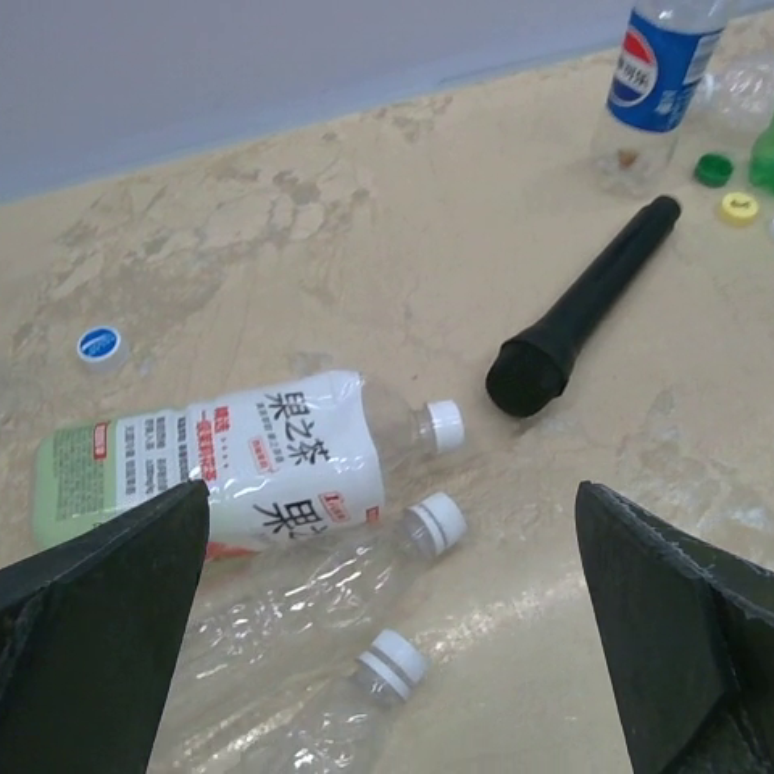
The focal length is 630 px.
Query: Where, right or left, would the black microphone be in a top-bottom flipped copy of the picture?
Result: right
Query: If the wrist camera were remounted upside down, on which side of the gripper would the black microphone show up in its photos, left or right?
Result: left
